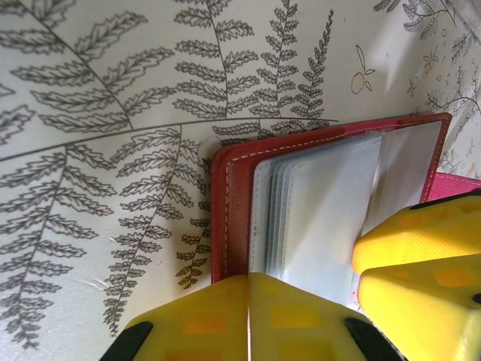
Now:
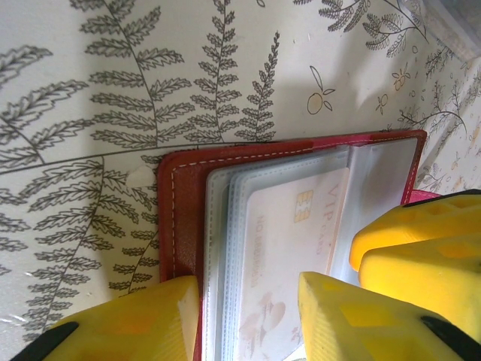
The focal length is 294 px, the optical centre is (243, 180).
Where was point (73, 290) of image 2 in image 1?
[147, 258]
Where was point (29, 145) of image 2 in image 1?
[122, 110]
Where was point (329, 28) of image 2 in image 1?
[375, 8]
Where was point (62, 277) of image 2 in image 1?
[138, 245]
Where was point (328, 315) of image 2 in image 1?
moved
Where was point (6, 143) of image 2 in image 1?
[103, 107]
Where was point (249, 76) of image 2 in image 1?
[306, 52]
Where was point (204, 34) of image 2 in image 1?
[272, 9]
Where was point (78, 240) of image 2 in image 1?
[155, 208]
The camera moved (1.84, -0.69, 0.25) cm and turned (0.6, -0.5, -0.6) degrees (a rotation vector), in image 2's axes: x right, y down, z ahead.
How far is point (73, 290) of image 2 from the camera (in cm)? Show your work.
Match in image 1: (147, 258)
Lens distortion: small
Corrected for the turn = (147, 258) rotated by (-0.6, 0.5, 0.6) degrees = (149, 260)
Parallax in x = 149 - 73 = 76 px
Pixels from centre = 149 - 243 = -94 px
Depth = (focal length * move right - pixels from centre * move ahead) / parallax = (294 * 1.84 - (-94) * 0.25) / 76 = (540.96 - (-23.5)) / 76 = 564.46 / 76 = 7.4 cm
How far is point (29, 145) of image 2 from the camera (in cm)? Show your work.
Match in image 1: (122, 110)
Lens distortion: small
Corrected for the turn = (122, 110) rotated by (-0.6, 0.5, 0.6) degrees = (126, 112)
Parallax in x = 126 - 29 = 97 px
Pixels from centre = 126 - 243 = -117 px
Depth = (focal length * move right - pixels from centre * move ahead) / parallax = (294 * 1.84 - (-117) * 0.25) / 97 = (540.96 - (-29.25)) / 97 = 570.21 / 97 = 5.9 cm
